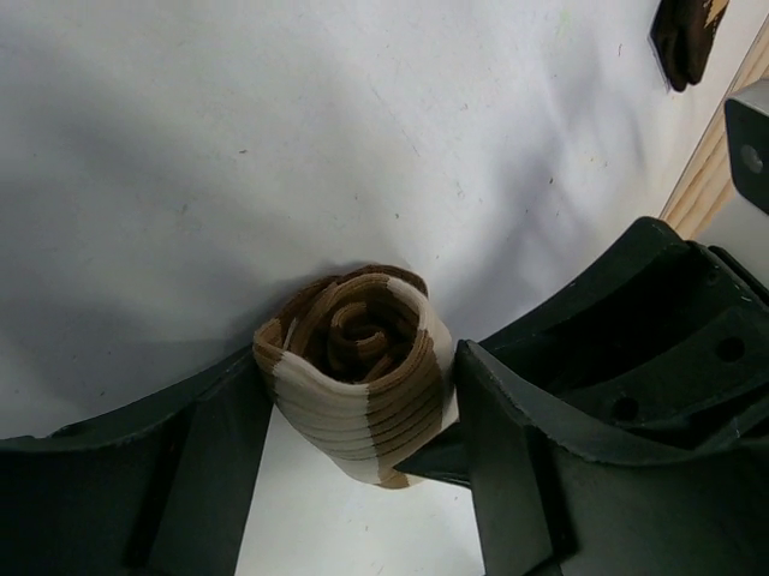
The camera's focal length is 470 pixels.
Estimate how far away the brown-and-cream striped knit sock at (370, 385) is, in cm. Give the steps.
Actual span ≈ 6.3 cm
Edges: (319, 280), (406, 458)
Span in pixels = sqrt((406 - 319)^2 + (458 - 280)^2) = 198 px
Depth = focal length * actual span / span in pixels = 470 * 6.3 / 198 = 15.0 cm
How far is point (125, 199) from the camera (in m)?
0.107
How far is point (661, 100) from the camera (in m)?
0.302
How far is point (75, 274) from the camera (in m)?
0.105
